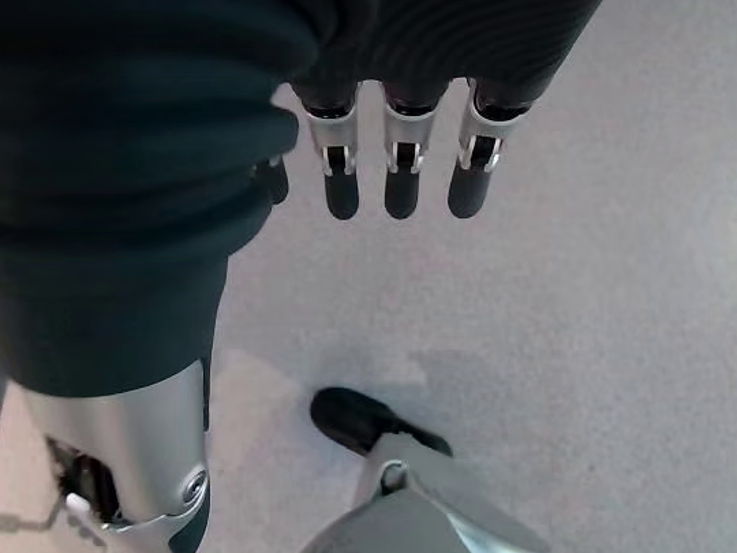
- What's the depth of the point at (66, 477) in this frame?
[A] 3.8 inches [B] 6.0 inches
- A
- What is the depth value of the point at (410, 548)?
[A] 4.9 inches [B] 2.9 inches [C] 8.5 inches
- C
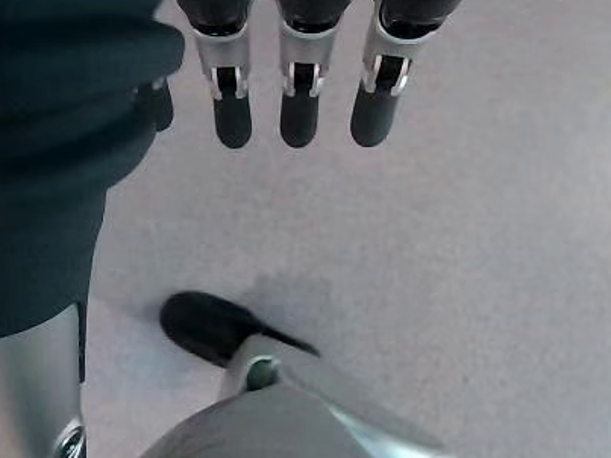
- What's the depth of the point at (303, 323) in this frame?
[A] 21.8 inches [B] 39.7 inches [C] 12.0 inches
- A
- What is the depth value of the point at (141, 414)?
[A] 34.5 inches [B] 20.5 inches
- B
